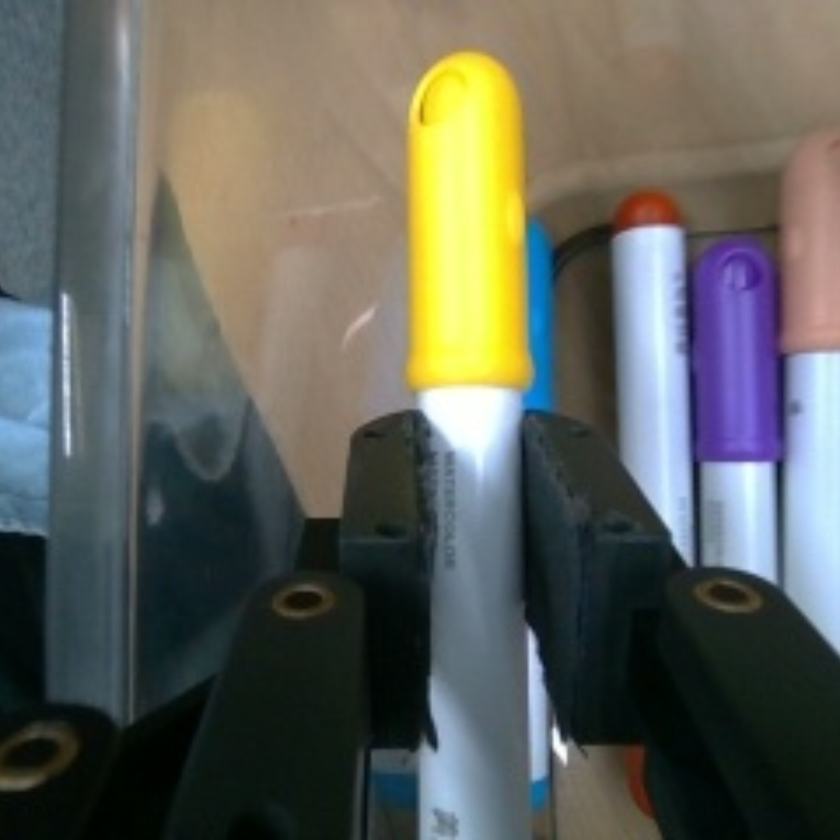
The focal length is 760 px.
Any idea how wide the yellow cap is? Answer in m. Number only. 0.017
